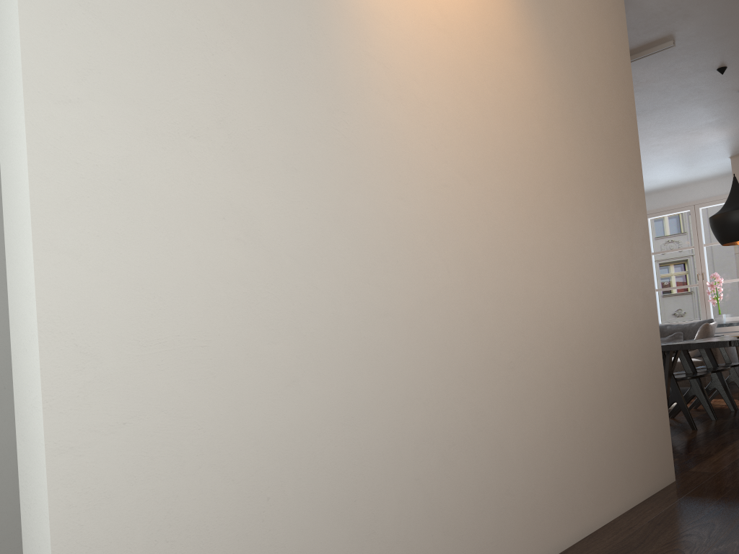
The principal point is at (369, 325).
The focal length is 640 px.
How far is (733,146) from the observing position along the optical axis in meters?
7.22

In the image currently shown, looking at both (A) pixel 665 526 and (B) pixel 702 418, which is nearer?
(A) pixel 665 526

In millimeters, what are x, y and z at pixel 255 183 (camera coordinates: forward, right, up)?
(1481, -264, 328)

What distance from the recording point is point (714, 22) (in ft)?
13.9

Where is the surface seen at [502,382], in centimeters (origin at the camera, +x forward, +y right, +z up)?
(219, 46, -20)

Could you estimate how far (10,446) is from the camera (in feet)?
6.43

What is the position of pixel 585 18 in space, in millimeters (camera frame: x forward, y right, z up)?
(3040, 1030, 1461)

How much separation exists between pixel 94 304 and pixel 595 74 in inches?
107

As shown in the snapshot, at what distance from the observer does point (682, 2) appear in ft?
12.9

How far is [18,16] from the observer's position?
44.3 inches

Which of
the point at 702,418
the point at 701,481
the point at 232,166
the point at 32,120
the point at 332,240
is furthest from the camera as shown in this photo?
the point at 702,418

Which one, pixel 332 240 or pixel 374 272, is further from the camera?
pixel 374 272

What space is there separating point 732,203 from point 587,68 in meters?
2.57

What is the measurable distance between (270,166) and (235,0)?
390 mm

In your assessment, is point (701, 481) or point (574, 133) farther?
point (701, 481)

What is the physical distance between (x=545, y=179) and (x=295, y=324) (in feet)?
4.88

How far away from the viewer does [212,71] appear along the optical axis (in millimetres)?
1421

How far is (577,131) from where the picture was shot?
285 cm

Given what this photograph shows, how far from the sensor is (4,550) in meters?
1.92

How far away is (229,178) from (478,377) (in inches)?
41.8

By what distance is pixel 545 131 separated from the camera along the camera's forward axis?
2610 millimetres

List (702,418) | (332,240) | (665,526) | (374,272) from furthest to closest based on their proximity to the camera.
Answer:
(702,418), (665,526), (374,272), (332,240)

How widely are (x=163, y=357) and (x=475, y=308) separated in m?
1.14
